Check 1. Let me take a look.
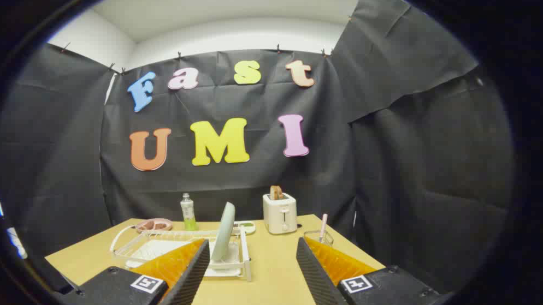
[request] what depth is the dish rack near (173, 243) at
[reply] approx. 534 millimeters
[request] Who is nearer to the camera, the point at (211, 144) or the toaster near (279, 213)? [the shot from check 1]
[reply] the toaster near (279, 213)
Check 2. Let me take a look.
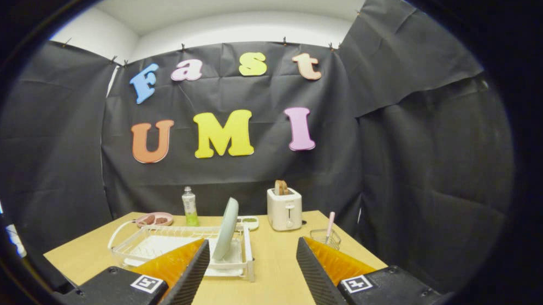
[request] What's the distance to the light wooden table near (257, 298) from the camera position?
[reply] approx. 250 millimeters
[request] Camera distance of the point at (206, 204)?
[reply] approx. 992 millimeters
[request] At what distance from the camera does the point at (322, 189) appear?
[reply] approx. 1095 millimeters
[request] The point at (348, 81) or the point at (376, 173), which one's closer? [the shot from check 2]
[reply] the point at (376, 173)
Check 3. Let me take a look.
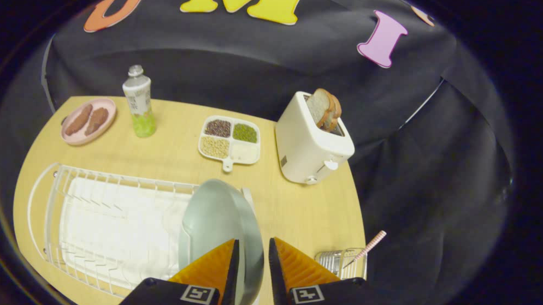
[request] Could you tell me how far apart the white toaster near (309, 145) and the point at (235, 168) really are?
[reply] approx. 200 millimeters
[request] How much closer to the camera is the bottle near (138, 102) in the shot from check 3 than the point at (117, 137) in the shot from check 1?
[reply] 617 millimeters
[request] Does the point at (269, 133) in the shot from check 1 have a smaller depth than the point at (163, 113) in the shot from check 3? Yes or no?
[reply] no
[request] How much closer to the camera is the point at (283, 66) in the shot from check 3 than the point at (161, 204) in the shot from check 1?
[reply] 379 millimeters
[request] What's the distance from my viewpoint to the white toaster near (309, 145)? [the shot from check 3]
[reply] approx. 407 millimeters
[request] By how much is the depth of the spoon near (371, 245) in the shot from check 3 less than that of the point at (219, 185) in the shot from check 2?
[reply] 703 millimeters
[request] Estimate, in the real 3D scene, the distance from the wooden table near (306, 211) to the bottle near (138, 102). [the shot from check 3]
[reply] approx. 537 millimeters
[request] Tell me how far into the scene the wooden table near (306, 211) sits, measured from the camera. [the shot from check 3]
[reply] approx. 459 millimeters
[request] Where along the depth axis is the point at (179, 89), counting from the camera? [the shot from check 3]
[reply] approx. 590 millimeters
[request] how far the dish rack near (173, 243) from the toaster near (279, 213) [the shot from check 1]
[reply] approx. 483 millimeters
